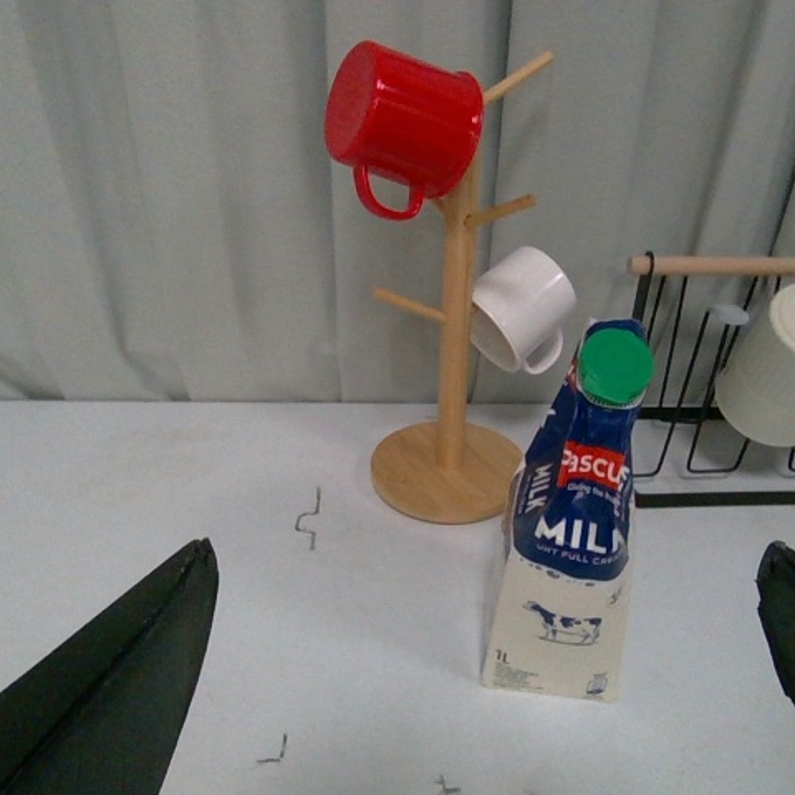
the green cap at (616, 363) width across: 0.029 m.
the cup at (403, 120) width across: 0.088 m.
